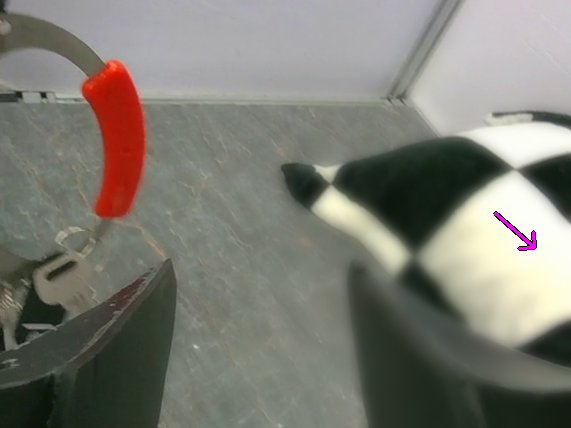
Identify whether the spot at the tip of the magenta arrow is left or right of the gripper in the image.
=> Right
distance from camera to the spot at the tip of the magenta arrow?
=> 49.0cm
